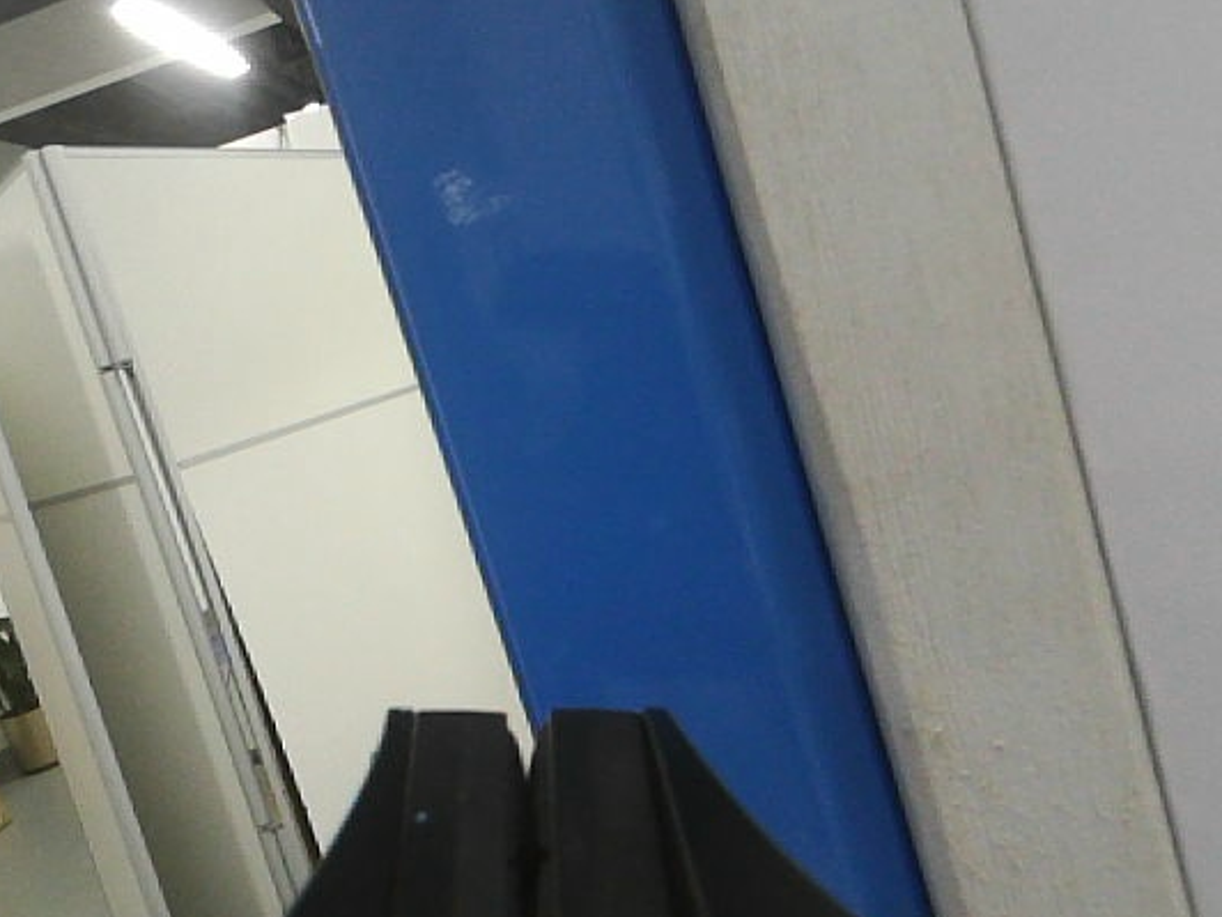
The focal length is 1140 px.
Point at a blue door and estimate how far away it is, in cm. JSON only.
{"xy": [593, 412], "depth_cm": 16.9}
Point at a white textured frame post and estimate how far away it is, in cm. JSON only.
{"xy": [894, 440], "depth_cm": 17.3}
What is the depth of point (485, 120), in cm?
16.5
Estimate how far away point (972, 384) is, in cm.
17.1
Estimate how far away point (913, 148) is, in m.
0.171
